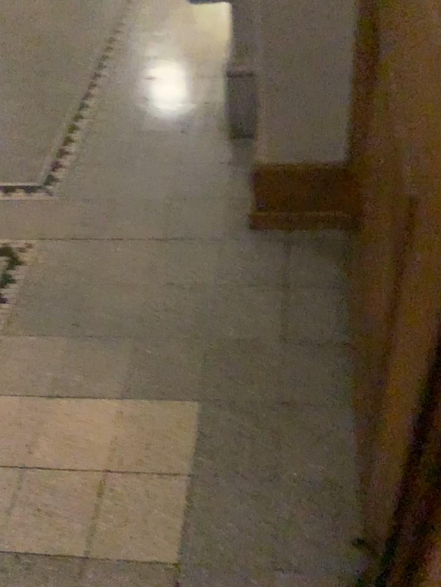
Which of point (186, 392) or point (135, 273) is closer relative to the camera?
point (186, 392)

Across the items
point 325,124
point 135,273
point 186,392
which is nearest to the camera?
point 186,392

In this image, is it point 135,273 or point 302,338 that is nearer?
point 302,338

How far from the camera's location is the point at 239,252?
6.38 feet

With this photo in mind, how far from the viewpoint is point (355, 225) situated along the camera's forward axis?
67.6 inches

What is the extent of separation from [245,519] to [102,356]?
1.98 ft

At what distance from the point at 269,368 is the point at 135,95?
5.00ft

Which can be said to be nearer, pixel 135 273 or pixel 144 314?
pixel 144 314

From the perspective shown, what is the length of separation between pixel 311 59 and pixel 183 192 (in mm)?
702

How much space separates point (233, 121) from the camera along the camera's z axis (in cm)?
225

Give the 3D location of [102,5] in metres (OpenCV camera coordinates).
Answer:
(-0.62, -1.51, 3.31)

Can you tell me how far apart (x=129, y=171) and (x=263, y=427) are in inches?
45.7

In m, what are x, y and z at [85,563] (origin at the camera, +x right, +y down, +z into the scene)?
(-0.29, 0.58, 1.33)

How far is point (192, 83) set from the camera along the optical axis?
2675mm

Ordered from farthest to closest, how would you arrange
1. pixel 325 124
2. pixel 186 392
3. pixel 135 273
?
pixel 135 273 → pixel 325 124 → pixel 186 392

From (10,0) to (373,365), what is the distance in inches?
128

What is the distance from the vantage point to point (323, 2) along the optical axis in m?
1.52

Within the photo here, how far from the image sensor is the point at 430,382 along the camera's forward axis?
626 mm

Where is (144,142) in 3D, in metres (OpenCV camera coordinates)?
(-0.29, -0.58, 2.40)

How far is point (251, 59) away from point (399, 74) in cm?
131

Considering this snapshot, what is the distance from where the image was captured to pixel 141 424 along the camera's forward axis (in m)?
1.56

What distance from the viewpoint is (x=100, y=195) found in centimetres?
220

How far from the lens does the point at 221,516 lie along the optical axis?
1.38 metres
